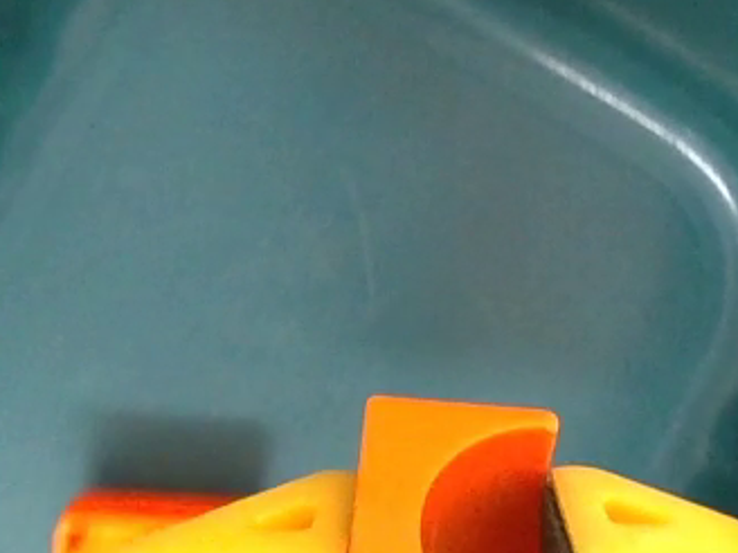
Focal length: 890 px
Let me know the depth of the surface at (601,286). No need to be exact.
16 centimeters

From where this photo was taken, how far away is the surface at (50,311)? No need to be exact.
16 centimeters

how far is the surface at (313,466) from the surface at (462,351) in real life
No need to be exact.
3 centimeters

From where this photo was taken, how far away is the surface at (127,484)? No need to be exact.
16 centimeters

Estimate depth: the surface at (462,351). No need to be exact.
16 centimeters

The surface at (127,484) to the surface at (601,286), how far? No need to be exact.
9 centimeters

